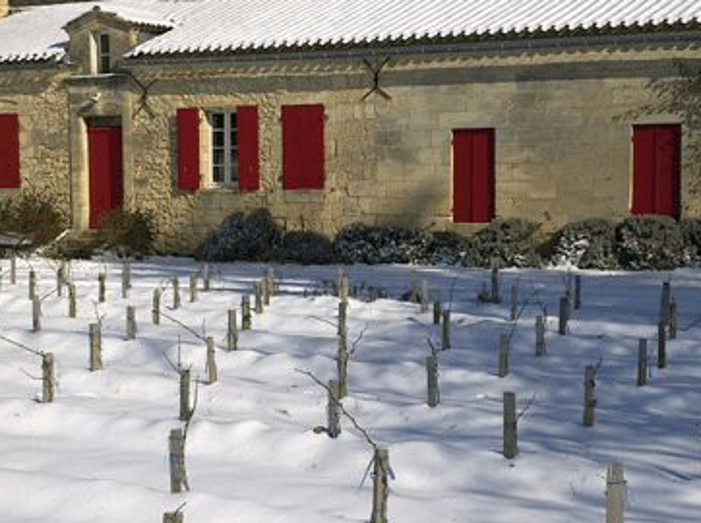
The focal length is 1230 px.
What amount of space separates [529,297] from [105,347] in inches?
194

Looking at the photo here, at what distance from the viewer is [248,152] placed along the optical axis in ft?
65.4

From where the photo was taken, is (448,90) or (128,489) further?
(448,90)

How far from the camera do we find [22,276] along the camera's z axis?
52.9 feet

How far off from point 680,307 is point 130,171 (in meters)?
11.2

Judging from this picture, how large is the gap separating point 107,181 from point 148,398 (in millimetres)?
13037

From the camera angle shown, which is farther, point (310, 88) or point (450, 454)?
point (310, 88)

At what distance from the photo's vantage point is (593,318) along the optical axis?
11182 mm

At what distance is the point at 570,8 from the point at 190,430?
509 inches

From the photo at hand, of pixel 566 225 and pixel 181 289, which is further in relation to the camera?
pixel 566 225

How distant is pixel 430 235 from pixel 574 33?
3521 mm

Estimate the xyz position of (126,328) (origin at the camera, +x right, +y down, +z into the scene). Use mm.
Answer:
(-1977, 592, 10860)

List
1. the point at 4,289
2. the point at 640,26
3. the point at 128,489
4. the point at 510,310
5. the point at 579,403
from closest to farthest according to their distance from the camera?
the point at 128,489
the point at 579,403
the point at 510,310
the point at 4,289
the point at 640,26

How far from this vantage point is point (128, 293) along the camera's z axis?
1346cm

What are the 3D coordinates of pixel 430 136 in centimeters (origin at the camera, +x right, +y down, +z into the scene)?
(122, -189, 1869)

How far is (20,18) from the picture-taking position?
80.4ft

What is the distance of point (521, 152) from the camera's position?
18.1 meters

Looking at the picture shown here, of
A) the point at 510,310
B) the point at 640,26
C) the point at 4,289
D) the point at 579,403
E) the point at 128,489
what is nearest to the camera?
the point at 128,489

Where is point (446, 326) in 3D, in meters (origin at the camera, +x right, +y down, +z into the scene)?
(0.77, 0.52, 9.81)

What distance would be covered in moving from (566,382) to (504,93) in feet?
33.0

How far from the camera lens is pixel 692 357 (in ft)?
31.1

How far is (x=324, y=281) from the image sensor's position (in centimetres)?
1430

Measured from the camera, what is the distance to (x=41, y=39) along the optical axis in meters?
22.6
